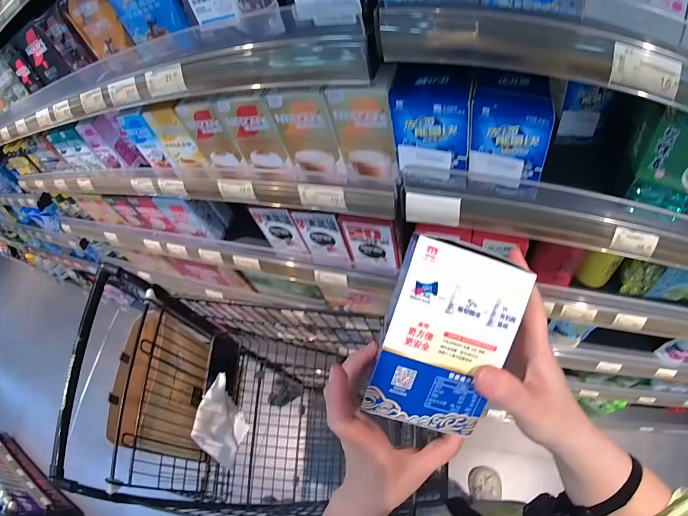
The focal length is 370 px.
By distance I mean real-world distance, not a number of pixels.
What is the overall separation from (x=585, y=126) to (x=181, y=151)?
0.582 metres

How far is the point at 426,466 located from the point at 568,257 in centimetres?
37.0

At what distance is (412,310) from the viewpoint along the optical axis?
22.3cm

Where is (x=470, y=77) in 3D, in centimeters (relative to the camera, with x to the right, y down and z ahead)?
(12.9, -18.7, 33.6)

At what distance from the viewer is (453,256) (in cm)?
21.7

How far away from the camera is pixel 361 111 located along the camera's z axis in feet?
1.253

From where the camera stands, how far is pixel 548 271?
0.533 metres

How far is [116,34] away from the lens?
13.30 inches

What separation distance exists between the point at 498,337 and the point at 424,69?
0.282 metres

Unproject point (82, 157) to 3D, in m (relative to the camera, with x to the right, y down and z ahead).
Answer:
(-0.562, -0.221, 0.636)

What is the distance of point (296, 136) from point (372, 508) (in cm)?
40.3

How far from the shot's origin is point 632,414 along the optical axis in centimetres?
102.6

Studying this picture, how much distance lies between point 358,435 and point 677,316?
68.8 centimetres

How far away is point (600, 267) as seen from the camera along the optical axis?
19.82 inches

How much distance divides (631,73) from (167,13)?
445 millimetres

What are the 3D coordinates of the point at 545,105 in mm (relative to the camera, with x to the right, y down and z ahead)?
(195, -150, 303)

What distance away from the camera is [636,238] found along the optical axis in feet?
1.160

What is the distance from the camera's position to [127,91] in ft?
1.322
